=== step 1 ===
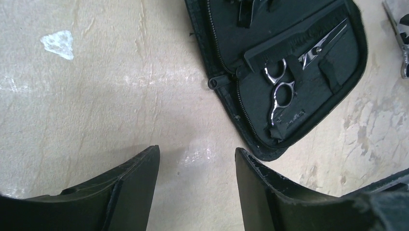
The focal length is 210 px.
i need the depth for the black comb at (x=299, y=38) I'd say 209 mm.
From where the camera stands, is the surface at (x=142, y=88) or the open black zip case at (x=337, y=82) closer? Looks like the surface at (x=142, y=88).
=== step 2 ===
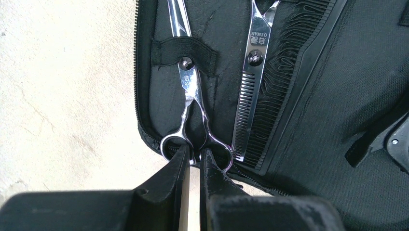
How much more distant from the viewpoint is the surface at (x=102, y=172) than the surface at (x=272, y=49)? The surface at (x=102, y=172) is farther by 76 mm.
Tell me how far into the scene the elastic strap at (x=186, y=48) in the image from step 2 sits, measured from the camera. The elastic strap at (x=186, y=48) in the image from step 2 sits about 125 mm away.
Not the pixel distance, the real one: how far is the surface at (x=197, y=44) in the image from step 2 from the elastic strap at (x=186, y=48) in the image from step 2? 7 mm or so.
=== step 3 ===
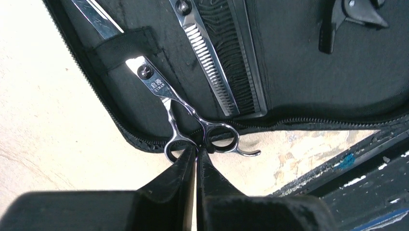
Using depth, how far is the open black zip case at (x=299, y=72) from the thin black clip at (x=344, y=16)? Close to 37 mm.
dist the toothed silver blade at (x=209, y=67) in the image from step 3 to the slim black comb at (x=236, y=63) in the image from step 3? About 16 mm, straight-line.
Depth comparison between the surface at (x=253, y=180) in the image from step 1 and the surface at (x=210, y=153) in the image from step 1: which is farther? The surface at (x=210, y=153) in the image from step 1, by depth.
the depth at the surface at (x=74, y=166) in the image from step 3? Estimated at 171 mm.
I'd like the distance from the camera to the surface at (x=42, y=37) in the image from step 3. 123 mm, roughly.
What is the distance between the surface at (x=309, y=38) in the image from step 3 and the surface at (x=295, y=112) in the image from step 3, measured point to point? Estimated: 50 mm.
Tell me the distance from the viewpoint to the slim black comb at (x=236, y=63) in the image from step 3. The camera is 125 mm from the slim black comb at (x=236, y=63) in the image from step 3.
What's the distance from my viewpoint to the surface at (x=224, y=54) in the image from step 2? 124 mm.
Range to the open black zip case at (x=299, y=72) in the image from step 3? 130 mm from the camera.
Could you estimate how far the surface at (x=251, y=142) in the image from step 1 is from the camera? That's 193 mm.
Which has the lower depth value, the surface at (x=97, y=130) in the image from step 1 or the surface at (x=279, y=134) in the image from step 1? That's the surface at (x=97, y=130) in the image from step 1.
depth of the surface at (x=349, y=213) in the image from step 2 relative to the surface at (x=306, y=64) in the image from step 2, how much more The gap is 25 mm.
